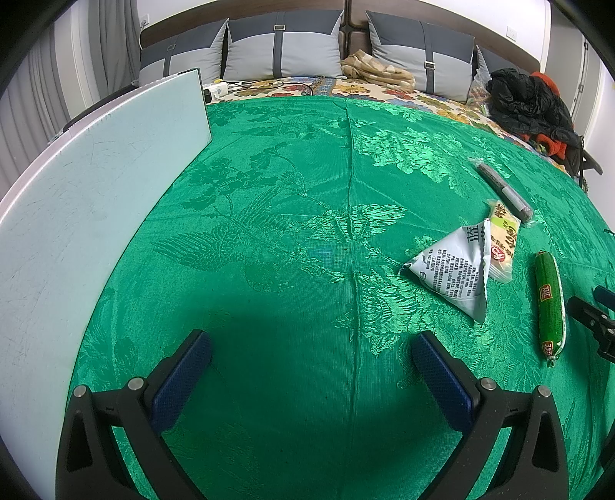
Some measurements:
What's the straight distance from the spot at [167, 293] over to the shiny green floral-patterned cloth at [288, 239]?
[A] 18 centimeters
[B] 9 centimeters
B
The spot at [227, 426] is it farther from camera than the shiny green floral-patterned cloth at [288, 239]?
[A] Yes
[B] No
B
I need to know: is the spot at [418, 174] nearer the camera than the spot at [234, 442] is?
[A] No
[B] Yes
A
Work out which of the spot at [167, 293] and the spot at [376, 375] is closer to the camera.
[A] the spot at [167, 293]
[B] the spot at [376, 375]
B
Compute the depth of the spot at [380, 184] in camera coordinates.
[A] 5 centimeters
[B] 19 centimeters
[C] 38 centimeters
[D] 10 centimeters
B
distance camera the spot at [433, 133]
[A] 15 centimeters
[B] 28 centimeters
B
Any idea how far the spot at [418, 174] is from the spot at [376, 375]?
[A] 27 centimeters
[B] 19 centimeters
B
